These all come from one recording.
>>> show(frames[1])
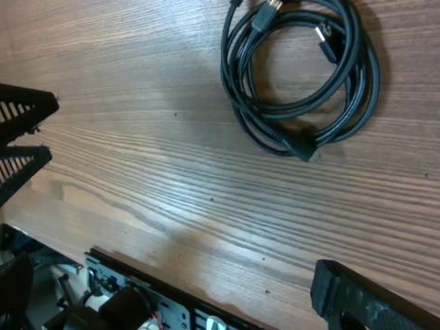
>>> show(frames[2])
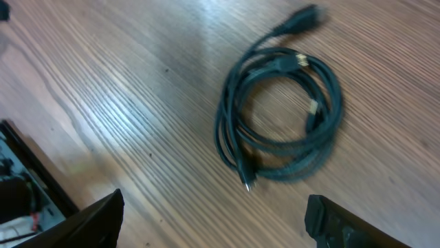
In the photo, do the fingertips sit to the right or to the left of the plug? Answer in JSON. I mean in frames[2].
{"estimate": "left"}
